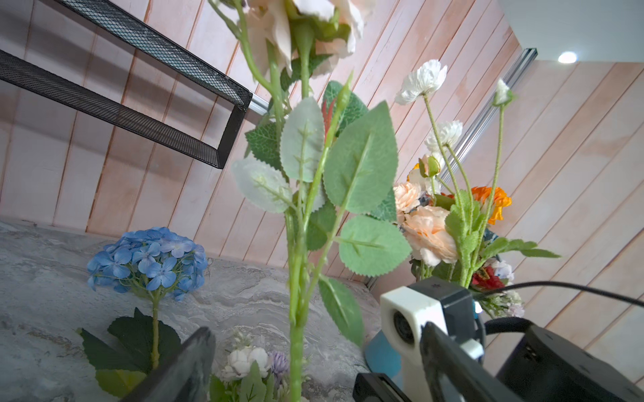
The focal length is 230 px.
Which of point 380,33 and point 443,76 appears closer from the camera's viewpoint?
point 443,76

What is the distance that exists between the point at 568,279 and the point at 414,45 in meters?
0.69

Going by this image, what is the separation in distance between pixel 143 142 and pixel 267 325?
1.452 ft

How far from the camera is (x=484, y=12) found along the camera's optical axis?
0.64 meters

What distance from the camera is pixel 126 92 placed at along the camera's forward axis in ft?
1.36

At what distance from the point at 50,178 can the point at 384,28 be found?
77.4 centimetres

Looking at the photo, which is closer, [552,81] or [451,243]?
[451,243]

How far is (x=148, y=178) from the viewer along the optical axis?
19.19 inches

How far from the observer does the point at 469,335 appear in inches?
5.16

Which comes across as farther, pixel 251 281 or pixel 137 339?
pixel 251 281

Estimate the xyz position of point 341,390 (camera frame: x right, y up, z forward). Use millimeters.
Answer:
(54, -349, 459)

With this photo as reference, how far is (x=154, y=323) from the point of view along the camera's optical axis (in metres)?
0.34

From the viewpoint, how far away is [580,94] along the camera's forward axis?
62.2cm

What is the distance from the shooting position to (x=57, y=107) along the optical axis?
1.268ft

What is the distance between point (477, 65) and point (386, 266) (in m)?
0.87

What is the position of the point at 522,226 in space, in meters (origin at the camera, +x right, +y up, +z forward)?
(0.601, -0.052, 0.652)

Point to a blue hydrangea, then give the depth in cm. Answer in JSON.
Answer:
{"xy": [149, 257], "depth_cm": 33.5}

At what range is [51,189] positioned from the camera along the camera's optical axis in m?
0.43
